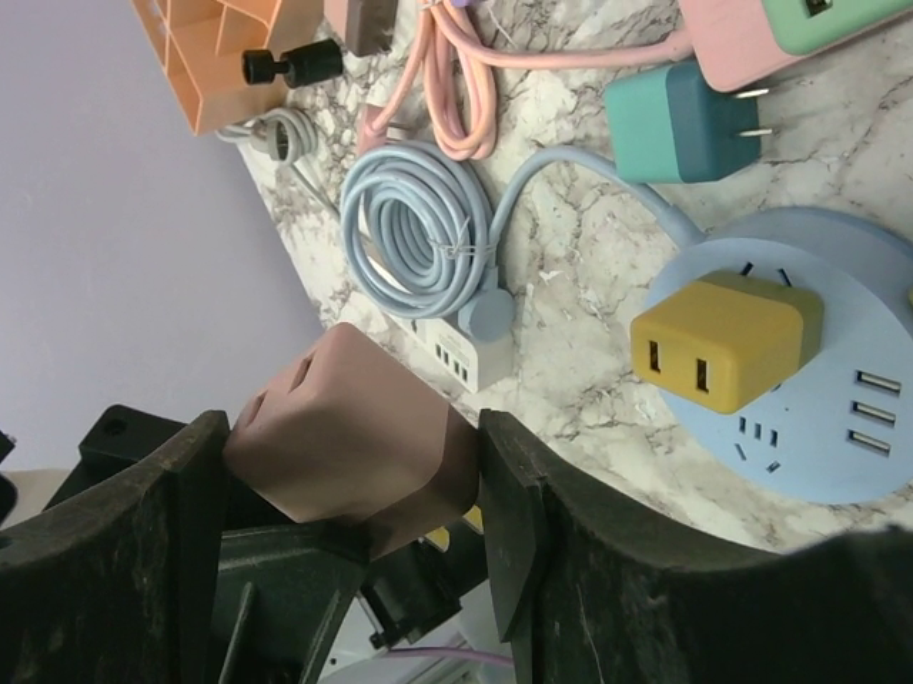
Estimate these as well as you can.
Which way, right or left, should a helper shove the yellow plug @ column 723, row 338, as seen by the camera, so the gap between it and the gripper grows?
Right.
Suppose the picture were reflected as in a mirror. Where would the round blue socket hub @ column 842, row 433 sit relative to the gripper, left or right?
Left.
